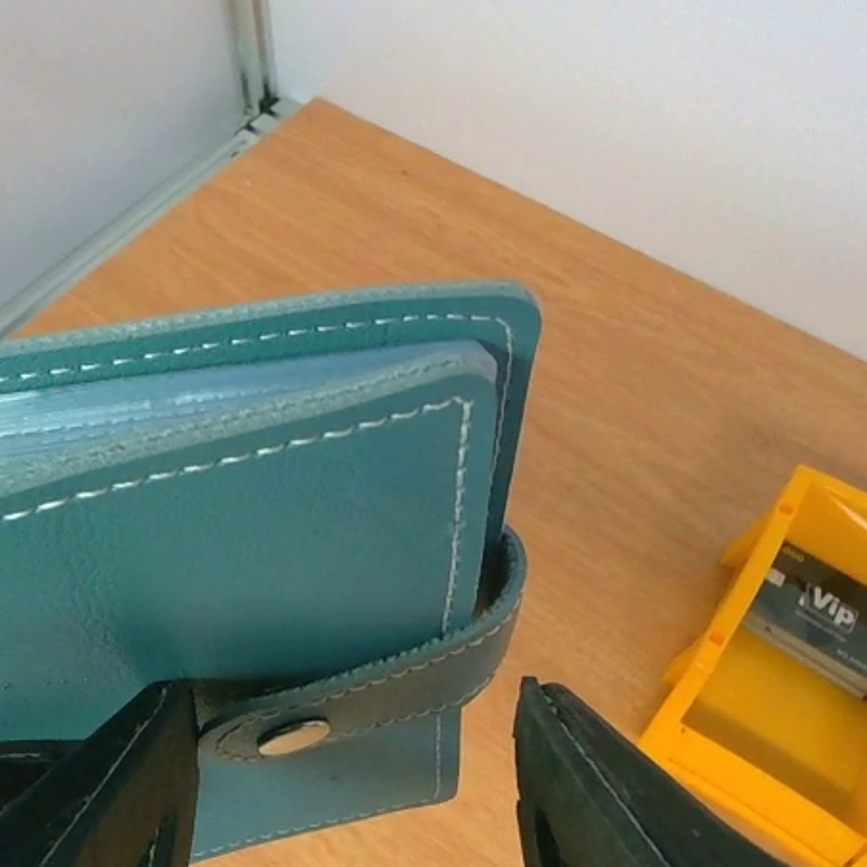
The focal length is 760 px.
[request] If you covered the left half of this photo with your hand, would most of the yellow bin at pixel (852,783) still be visible?
Options: no | yes
[reply] yes
[request] For someone being photographed and looking back at this camera, is the yellow bin at pixel (852,783) on their left or right?
Options: right | left
[reply] left
[request] As a diptych made by cutting this image in two, which panel omits the part of the card holder at pixel (293,546), right or left?
Options: left | right
[reply] right
